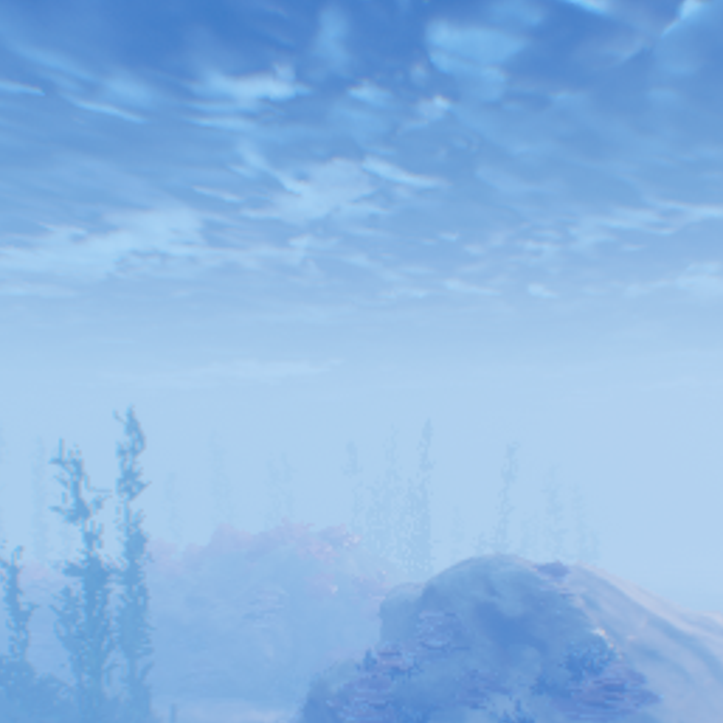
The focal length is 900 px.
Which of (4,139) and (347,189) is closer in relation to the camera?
(4,139)

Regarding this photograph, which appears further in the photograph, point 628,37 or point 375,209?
point 375,209

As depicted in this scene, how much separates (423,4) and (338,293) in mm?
20758

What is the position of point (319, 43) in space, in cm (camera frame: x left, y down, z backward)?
(59, -448, -1498)

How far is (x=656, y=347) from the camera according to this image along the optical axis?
4807cm

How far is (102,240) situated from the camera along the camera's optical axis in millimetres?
26882

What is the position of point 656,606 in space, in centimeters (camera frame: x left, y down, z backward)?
(-574, 478, -1664)

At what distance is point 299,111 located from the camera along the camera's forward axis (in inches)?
691

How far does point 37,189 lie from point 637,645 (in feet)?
54.6

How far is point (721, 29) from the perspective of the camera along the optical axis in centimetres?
1434

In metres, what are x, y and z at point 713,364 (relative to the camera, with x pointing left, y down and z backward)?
(-21.45, 0.65, -55.45)

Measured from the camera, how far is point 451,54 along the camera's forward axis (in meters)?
15.3

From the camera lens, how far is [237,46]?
15.1 metres

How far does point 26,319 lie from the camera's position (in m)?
40.5

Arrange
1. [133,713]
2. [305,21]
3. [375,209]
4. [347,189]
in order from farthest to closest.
[375,209] > [347,189] > [133,713] > [305,21]

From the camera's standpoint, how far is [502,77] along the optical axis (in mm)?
16038

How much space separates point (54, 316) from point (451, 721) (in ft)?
99.5

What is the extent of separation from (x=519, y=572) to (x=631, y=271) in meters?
16.8

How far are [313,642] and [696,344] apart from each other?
97.8ft

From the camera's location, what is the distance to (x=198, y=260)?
95.7 ft

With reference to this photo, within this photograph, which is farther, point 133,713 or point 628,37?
point 133,713

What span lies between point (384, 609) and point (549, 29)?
11.6 meters

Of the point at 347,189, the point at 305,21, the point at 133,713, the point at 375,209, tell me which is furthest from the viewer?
the point at 375,209
